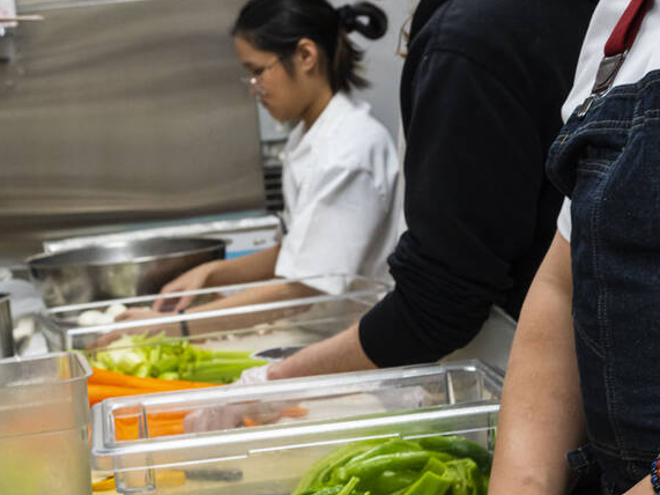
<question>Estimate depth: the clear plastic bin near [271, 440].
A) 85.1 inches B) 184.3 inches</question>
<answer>A)</answer>
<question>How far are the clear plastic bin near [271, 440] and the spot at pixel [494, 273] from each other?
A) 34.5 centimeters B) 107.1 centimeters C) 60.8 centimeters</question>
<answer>A)</answer>
